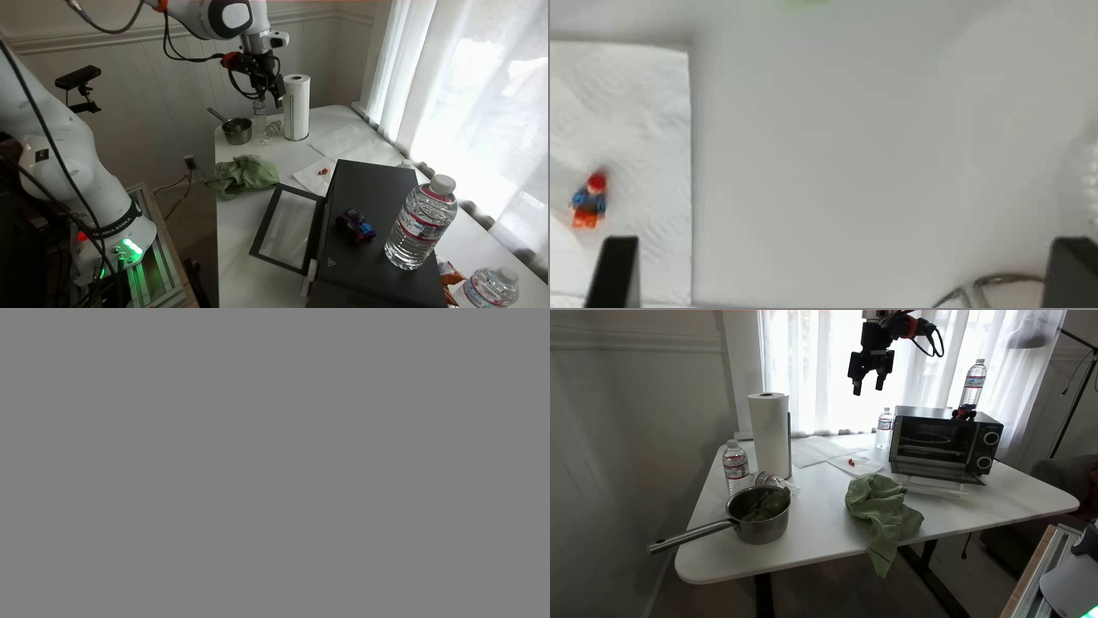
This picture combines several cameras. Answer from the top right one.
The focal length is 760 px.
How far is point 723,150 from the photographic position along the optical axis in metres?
0.48

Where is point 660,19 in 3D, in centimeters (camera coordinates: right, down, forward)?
(-9.7, -7.9, 44.1)

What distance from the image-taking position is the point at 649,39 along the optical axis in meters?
0.45

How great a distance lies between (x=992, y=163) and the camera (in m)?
0.49

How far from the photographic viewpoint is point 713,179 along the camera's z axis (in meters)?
0.49

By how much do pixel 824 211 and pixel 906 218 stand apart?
5.4cm

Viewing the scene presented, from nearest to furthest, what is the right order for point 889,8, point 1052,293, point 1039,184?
point 1052,293 → point 889,8 → point 1039,184

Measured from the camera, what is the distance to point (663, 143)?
0.47 m

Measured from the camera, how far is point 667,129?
18.45 inches

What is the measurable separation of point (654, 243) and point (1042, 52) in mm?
269

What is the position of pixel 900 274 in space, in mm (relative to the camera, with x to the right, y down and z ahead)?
(50, 82, 524)

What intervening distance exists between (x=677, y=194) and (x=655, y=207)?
0.02m

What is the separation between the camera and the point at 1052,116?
481mm

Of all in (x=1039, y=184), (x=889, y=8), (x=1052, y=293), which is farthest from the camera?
(x=1039, y=184)

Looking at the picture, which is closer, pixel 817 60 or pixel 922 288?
pixel 817 60

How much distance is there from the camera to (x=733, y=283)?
52.1 centimetres

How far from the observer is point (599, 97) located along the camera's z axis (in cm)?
45.7

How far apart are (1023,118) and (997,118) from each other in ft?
0.05

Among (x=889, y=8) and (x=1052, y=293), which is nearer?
(x=1052, y=293)

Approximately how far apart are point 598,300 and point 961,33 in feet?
1.19

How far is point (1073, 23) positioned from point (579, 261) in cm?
34.4

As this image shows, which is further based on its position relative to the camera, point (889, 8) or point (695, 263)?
point (695, 263)

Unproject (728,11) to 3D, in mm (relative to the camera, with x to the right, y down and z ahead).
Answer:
(-56, -84, 441)
